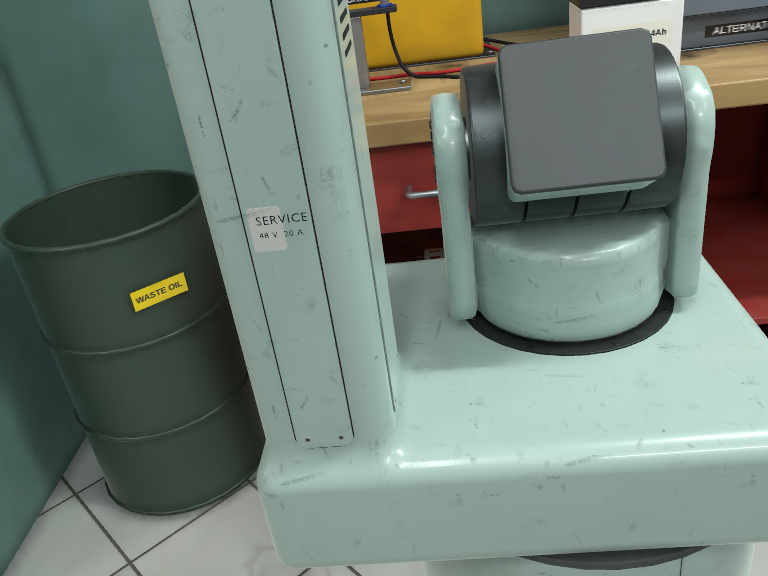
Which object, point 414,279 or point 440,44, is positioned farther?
point 440,44

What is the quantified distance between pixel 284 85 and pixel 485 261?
0.777 feet

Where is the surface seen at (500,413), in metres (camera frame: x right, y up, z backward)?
(0.074, -0.079, -0.450)

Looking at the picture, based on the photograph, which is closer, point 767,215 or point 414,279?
point 414,279

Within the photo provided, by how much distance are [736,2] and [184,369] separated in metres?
1.23

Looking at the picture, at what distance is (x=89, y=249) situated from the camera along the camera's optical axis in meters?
1.30

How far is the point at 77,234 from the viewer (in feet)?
5.39

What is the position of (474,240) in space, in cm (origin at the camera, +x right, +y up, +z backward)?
(6.5, 3.4, -51.4)

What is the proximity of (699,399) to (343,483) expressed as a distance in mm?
224

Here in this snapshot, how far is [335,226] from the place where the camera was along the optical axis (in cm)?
35.5

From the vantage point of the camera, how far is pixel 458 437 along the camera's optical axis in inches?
17.15

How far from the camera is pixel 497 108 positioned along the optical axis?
0.45 metres

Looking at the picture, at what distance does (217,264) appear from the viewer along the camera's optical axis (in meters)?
1.53

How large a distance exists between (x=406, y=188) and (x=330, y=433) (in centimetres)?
78.6

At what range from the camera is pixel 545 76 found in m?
0.43

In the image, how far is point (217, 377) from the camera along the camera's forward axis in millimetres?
1546

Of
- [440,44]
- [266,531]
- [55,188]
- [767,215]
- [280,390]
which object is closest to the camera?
[280,390]

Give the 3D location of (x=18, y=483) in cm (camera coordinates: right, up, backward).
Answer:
(-82.6, -44.2, -160.9)

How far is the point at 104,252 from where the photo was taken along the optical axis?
1309mm

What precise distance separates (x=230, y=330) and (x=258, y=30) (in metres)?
1.32

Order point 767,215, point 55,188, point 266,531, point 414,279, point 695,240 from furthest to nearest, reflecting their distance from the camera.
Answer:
point 55,188
point 767,215
point 266,531
point 414,279
point 695,240

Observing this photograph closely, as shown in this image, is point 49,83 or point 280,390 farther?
point 49,83

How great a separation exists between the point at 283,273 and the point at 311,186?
0.05 m
